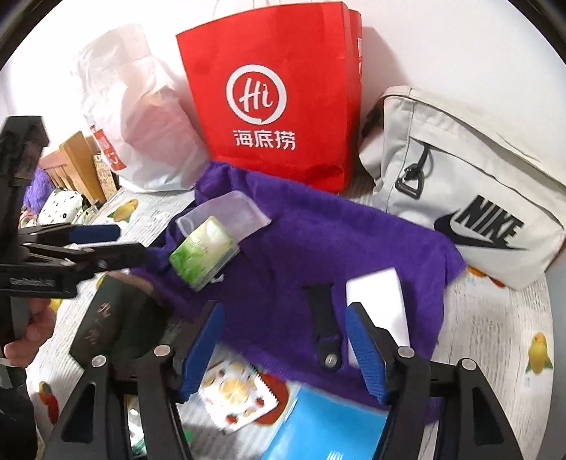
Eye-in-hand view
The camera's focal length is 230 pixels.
In terms of distance to the camera, between the point at (283, 135) and the point at (398, 139) the larger belongs to the point at (283, 135).
The 3D distance between the point at (270, 426) and the point at (213, 72) comes to 403 millimetres.
Looking through the camera, the point at (213, 72) is about 245 millimetres away.
Comparing the point at (270, 426) with the point at (152, 69), the nearer to the camera is the point at (270, 426).
The depth of the point at (171, 332) is 217 millimetres.
The point at (255, 284) appears at a camera distance of 248 millimetres.
A straight line from the point at (152, 69) to the point at (398, 139) would be 370 millimetres long.
